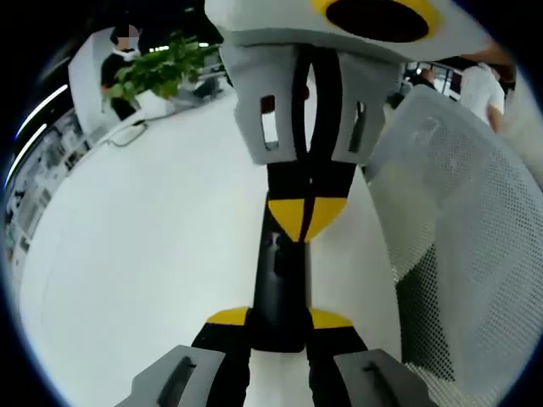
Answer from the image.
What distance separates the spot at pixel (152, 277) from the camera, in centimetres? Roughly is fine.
around 14 cm

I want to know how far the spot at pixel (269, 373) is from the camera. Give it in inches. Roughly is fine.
around 4 in

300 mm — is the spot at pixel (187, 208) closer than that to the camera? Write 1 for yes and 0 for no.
1

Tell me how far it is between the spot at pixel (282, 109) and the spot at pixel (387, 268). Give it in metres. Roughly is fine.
around 0.15 m

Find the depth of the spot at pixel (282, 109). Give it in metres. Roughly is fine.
around 0.07 m

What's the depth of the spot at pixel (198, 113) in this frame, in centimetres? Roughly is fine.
around 42 cm

